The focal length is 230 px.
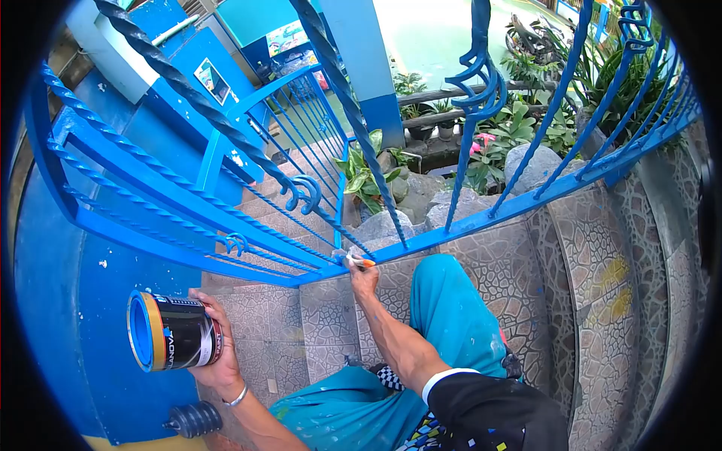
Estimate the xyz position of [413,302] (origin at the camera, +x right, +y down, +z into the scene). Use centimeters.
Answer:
(11.9, 20.0, 52.1)

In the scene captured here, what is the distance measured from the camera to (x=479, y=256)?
2.005ft

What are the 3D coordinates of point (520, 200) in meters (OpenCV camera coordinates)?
(0.368, -0.042, 0.452)

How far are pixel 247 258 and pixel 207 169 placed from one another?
1.327 m

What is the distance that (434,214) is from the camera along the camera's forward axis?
2.276ft

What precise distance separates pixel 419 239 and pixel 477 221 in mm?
165

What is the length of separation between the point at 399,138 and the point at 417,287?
1.978 metres

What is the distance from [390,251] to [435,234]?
0.155 meters

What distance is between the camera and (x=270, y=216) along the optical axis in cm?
187.7

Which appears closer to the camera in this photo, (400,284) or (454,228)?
(454,228)

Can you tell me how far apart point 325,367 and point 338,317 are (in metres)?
0.259

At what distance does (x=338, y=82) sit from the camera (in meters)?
3.457

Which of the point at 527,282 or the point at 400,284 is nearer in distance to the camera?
the point at 527,282

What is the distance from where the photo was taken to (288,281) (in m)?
0.980

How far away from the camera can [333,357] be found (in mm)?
895

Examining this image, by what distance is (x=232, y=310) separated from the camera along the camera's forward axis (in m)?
1.306

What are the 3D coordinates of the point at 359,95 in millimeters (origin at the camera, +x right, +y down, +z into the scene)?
(-34, -1048, 1768)

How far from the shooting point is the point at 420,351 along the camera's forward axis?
0.374 meters

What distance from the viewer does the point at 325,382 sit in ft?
1.571

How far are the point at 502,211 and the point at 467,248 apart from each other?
7.42 inches
